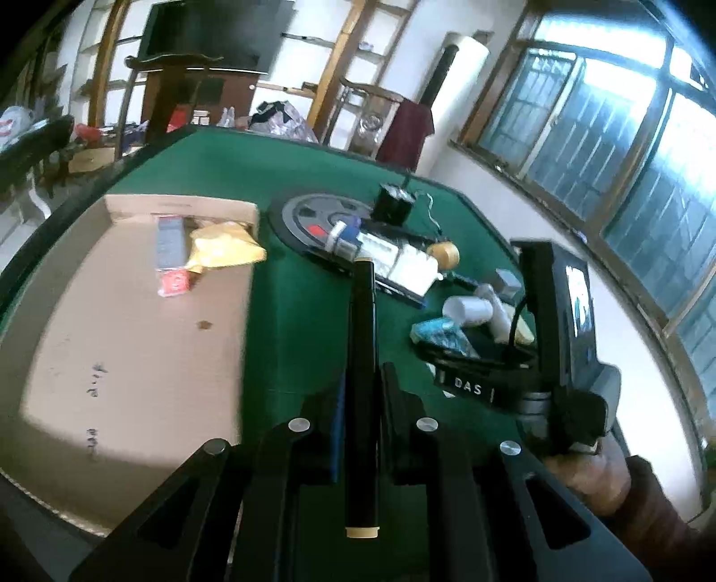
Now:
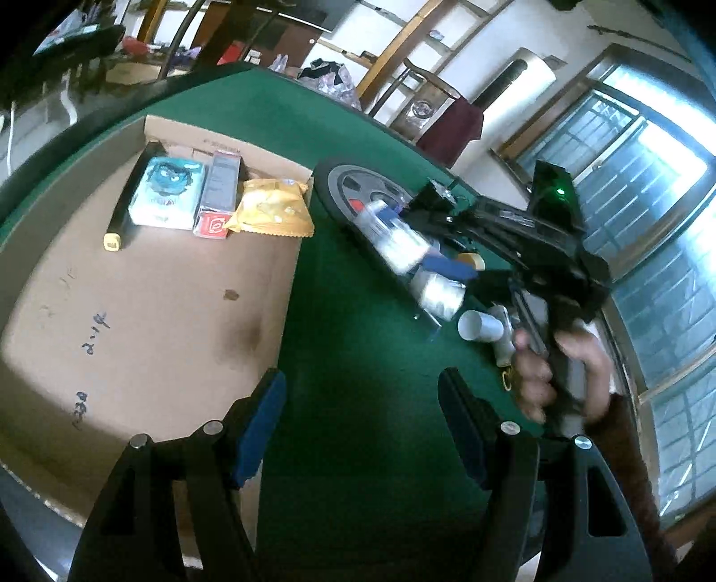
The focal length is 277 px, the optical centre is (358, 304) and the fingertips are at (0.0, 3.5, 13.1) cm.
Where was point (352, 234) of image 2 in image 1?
[311, 257]
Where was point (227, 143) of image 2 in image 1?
[179, 201]
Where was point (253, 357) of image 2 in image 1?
[224, 374]
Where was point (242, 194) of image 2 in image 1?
[192, 245]
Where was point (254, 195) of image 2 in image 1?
[203, 241]
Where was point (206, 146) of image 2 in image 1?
[161, 208]
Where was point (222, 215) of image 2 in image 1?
[178, 271]
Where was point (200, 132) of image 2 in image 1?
[155, 198]
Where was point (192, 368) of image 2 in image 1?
[177, 391]
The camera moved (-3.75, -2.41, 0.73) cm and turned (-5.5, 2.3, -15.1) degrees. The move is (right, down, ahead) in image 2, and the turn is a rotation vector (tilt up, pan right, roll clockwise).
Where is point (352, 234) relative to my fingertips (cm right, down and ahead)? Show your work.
In image 1: (311, 257)
Lens distortion: small
With the camera's turn undone = (311, 257) rotated by (5.5, -2.3, 15.1) degrees = (316, 216)
Parallax in x = 316 - 352 = -36 px
Pixels from centre = 316 - 358 = -42 px
Depth = (focal length * move right - pixels from centre * move ahead) / parallax = (277 * (-3.75) - (-42) * 0.73) / (-36) = (-1038.75 - (-30.66)) / (-36) = -1008.09 / (-36) = 28.0 cm
Right of the camera ≈ -0.7 cm
Down from the camera ≈ -7.3 cm
Offset = (right, down, depth) - fingertips = (-0.7, -7.3, 28.0) - (0.0, 3.5, 13.1) = (-0.7, -10.8, 14.9) cm
Between the fingers? no
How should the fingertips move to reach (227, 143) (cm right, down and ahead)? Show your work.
In image 1: (179, 201)
Lens distortion: too large to triangulate
Depth ≈ 20.4 cm
Right of the camera ≈ -12.2 cm
Down from the camera ≈ -15.0 cm
Offset = (right, down, depth) - fingertips = (-12.2, -15.0, 20.4) - (0.0, 3.5, 13.1) = (-12.2, -18.5, 7.3) cm
Between the fingers? no
